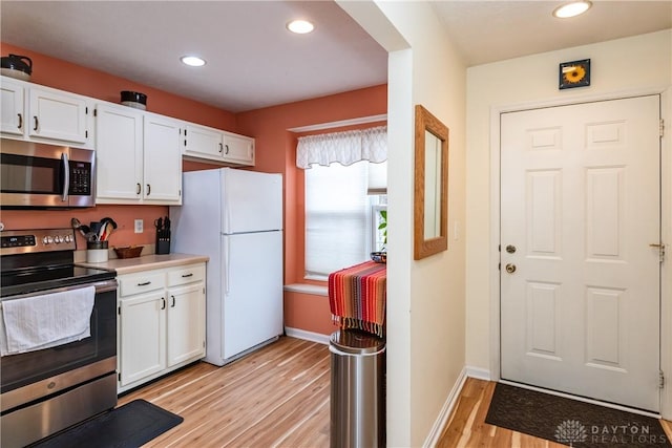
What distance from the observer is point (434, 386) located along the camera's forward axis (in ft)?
6.91

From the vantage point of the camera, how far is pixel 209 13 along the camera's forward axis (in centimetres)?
209

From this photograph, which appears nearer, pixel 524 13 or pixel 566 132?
pixel 524 13

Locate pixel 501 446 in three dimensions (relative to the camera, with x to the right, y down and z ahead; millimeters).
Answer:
(916, 1233, 2049)

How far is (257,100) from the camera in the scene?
145 inches

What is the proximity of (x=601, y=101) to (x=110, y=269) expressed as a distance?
3.46m

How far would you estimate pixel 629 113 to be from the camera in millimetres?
2359

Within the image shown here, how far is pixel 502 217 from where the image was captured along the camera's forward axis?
9.08 ft

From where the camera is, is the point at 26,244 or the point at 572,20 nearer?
the point at 572,20

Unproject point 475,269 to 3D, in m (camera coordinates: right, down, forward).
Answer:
(1.08, 0.35, 2.87)

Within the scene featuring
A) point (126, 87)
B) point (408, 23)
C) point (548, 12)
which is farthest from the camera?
point (126, 87)

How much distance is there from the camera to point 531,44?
243 cm

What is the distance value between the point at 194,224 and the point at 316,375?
166cm

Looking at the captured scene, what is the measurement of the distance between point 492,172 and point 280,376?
2.27m

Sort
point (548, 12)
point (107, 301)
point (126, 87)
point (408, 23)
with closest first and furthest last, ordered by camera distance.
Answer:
point (408, 23)
point (548, 12)
point (107, 301)
point (126, 87)

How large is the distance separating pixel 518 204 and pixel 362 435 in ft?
6.25

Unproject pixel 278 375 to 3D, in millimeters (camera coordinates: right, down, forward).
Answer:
(-458, 1209, 2959)

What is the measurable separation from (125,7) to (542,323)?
10.9 ft

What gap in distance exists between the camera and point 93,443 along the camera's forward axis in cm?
210

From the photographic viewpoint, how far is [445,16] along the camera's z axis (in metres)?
2.06

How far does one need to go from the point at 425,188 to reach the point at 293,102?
2303mm

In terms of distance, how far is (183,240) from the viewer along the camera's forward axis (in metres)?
3.37

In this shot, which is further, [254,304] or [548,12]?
[254,304]
